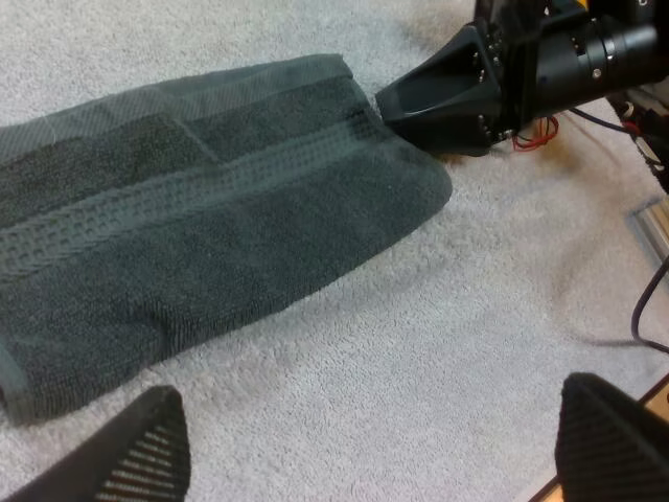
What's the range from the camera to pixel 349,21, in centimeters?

47.9cm

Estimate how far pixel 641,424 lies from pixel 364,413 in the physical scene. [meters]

0.275m

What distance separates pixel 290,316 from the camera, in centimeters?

34.7cm

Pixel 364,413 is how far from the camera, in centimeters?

34.7cm

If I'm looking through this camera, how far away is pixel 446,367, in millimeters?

389mm

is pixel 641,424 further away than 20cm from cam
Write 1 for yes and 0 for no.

0

